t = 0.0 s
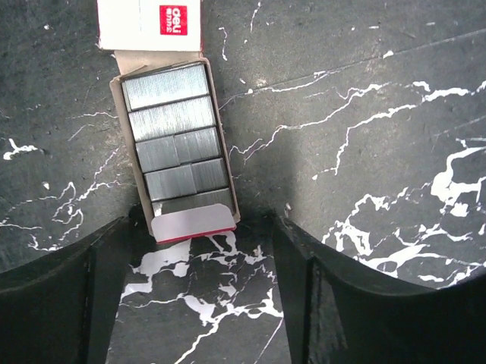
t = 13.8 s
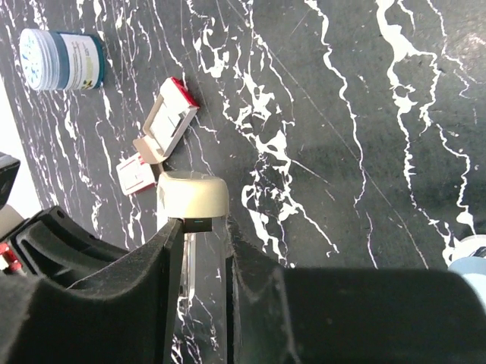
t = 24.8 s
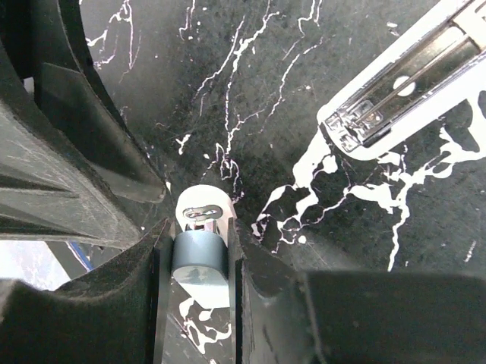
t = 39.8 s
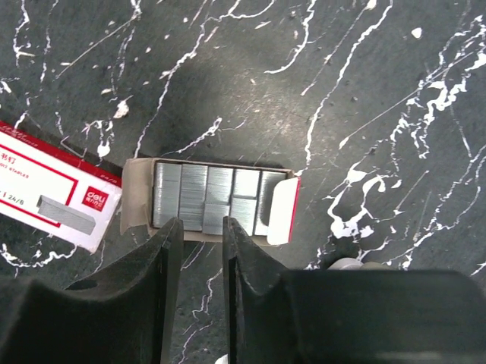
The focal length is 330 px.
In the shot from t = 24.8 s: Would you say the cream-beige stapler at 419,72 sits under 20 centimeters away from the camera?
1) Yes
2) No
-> 1
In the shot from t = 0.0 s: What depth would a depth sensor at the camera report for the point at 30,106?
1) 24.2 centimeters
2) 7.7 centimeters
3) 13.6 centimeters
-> 3
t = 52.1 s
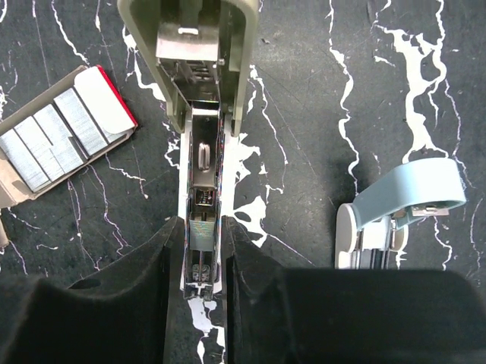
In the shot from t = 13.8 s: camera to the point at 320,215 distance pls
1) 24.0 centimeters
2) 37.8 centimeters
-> 1
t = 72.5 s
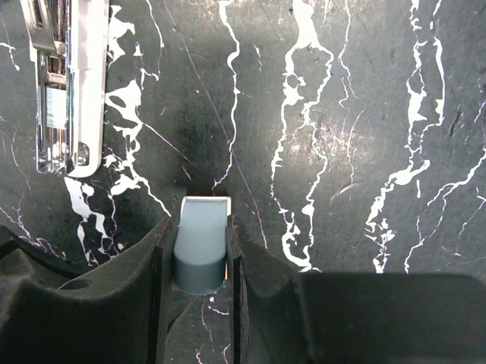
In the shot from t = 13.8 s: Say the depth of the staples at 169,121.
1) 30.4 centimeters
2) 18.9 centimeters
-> 1
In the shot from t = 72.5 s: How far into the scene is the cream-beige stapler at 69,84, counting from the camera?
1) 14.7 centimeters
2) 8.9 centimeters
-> 1
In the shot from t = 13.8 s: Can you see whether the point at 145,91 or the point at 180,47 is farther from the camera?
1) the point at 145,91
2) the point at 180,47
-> 1
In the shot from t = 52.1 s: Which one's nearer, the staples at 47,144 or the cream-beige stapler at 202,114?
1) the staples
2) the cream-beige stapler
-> 2
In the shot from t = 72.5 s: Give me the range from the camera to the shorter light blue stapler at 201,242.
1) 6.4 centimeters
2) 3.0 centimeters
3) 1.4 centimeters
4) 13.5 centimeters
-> 4
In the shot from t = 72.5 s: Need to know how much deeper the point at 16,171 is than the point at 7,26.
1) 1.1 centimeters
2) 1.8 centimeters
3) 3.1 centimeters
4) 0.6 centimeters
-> 3
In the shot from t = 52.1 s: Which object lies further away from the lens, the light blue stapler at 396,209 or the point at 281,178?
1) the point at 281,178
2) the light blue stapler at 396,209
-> 1
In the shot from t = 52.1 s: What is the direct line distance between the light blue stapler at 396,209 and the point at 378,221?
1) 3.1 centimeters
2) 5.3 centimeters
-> 1
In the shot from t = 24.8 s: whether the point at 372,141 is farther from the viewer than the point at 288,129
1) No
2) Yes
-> 1
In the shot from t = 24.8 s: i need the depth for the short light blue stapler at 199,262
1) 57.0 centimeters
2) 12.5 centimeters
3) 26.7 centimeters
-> 2
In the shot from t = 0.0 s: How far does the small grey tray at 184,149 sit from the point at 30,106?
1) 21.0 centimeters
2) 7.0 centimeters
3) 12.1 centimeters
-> 2
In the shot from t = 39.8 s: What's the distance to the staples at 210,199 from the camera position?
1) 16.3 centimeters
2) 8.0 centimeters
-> 1
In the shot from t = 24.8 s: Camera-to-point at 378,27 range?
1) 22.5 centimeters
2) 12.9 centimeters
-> 2
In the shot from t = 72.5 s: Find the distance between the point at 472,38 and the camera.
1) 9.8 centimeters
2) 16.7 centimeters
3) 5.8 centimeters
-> 2
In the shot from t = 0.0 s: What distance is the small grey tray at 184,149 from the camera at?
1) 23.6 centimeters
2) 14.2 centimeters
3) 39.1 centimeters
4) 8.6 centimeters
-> 2
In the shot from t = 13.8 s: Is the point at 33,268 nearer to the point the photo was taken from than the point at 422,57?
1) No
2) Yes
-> 1
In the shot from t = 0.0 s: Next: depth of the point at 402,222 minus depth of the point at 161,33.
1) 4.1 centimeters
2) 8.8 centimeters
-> 1
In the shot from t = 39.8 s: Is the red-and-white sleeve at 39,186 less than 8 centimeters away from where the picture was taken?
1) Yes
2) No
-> 2
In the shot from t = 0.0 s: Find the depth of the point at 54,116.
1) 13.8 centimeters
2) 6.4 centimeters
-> 1
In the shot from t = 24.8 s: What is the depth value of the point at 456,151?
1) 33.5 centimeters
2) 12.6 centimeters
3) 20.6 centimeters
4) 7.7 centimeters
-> 2
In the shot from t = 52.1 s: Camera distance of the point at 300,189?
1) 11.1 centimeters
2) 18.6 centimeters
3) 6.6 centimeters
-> 2
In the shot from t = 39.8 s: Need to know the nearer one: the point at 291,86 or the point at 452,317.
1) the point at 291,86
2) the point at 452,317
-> 2
